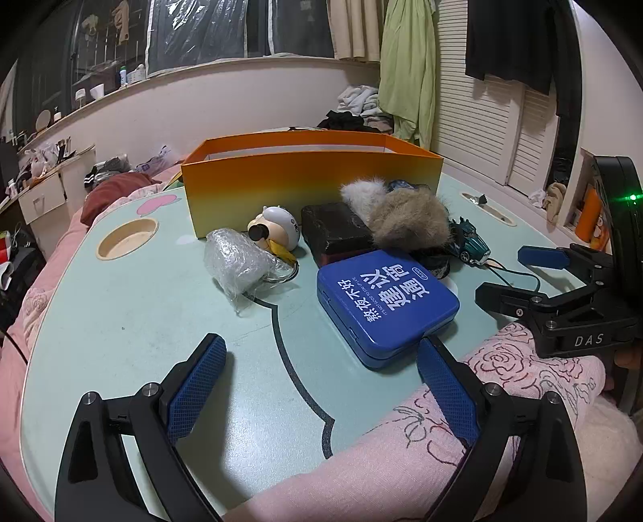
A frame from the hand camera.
Input: camera to the pink rose-patterned cloth at [402, 434] distance pls
Output: 0.076 m
Input: does the black block at [336, 229] sit further than 0.4 m away from the lens
(Y/N)
Output: N
Input: What's the range from the camera to the furry tuft at [406, 219]?
Output: 0.150 m
Input: How much farther off is the teal toy car at [470, 241] than the blue tin at [386, 297]?
Output: 0.054 m
